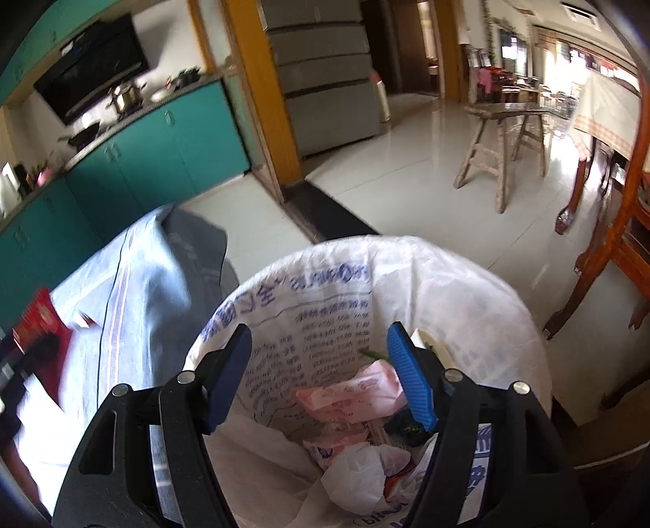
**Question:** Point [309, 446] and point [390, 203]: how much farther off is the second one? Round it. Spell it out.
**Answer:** Ninety centimetres

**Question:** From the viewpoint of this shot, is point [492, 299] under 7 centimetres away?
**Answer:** Nope

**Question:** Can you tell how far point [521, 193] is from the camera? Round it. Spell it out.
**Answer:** One hundred centimetres

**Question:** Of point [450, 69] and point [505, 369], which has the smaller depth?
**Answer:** Point [505, 369]

